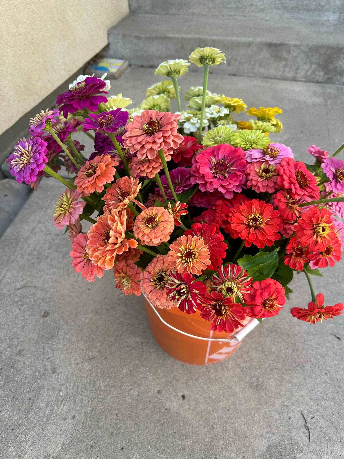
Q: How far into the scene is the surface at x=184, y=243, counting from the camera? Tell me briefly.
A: 71.2 cm from the camera.
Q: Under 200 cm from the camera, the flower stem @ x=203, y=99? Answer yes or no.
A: Yes
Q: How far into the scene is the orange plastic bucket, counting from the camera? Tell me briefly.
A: 115.3 cm, roughly.
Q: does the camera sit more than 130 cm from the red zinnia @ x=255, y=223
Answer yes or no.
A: No
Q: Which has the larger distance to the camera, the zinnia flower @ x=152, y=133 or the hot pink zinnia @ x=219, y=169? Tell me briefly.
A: I'd go with the hot pink zinnia.
